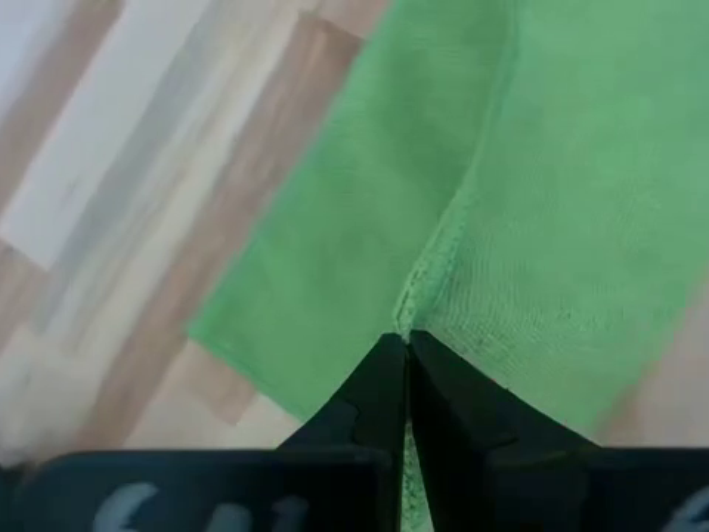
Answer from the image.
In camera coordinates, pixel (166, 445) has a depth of 22.6 cm.
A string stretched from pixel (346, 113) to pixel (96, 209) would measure 13.8 cm.
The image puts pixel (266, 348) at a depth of 22.1 cm.
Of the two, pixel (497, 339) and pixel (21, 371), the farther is pixel (21, 371).
